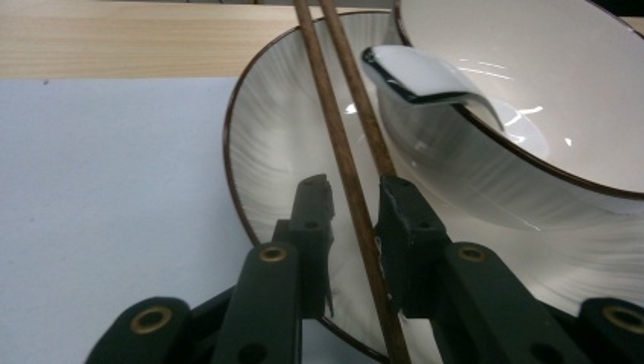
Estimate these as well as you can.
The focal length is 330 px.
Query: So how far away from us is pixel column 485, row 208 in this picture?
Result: 11.0 centimetres.
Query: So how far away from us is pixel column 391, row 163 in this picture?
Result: 10.6 centimetres.
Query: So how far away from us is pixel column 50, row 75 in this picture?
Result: 18.6 centimetres.
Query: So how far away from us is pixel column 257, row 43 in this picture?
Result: 23.0 centimetres.
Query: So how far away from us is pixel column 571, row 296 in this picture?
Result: 12.7 centimetres.
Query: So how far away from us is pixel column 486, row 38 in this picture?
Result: 14.6 centimetres.
